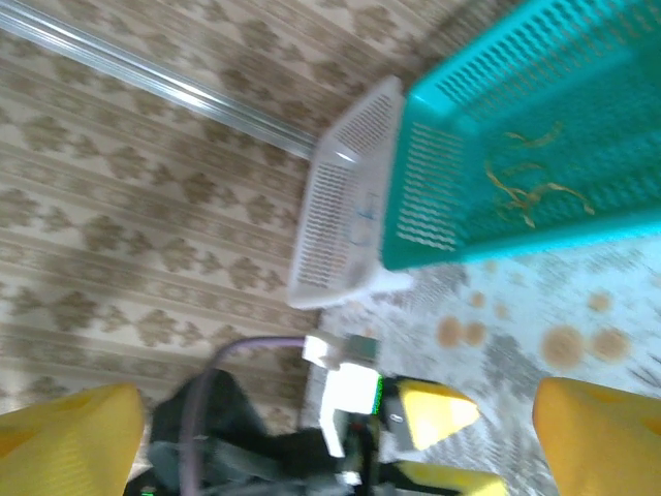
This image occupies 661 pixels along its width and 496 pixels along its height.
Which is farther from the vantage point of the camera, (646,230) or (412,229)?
(412,229)

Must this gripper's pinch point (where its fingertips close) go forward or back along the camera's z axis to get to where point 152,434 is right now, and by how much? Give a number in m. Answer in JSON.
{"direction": "forward", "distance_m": 0.163}

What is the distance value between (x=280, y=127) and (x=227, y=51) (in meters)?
0.213

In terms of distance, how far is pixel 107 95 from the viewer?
0.752 metres

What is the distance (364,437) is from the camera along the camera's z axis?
290mm

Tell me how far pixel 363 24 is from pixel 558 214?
0.402 metres

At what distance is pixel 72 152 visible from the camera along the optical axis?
0.711 metres

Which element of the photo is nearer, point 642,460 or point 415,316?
point 642,460

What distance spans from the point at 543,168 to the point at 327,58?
41.4 cm

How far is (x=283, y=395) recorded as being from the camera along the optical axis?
828mm

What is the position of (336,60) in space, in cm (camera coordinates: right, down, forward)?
(0.5, -31.8, 68.2)

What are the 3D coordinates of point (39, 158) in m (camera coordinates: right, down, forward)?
(-0.505, -0.153, 0.685)

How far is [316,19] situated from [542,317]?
0.521 meters

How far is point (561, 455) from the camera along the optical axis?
0.083m

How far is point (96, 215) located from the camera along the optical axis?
714mm

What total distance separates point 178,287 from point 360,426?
22.31 inches

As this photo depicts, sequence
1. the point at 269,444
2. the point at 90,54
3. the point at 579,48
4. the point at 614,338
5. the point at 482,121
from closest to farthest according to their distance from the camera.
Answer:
1. the point at 269,444
2. the point at 614,338
3. the point at 579,48
4. the point at 482,121
5. the point at 90,54

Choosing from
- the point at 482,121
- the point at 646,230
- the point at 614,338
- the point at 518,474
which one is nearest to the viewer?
the point at 646,230

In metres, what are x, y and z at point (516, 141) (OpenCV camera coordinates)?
(0.222, -0.129, 0.485)

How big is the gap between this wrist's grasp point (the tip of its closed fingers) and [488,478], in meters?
0.203

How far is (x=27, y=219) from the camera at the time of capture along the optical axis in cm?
66.4

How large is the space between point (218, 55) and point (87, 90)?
255 millimetres

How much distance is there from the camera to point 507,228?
463 millimetres

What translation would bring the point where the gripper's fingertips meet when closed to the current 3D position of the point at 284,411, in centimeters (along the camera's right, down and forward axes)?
(-10.1, 30.0, 73.0)

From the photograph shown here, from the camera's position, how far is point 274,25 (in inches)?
24.98

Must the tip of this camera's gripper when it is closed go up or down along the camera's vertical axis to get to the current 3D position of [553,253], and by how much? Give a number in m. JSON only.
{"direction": "up", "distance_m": 0.030}

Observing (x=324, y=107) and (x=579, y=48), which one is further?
(x=324, y=107)
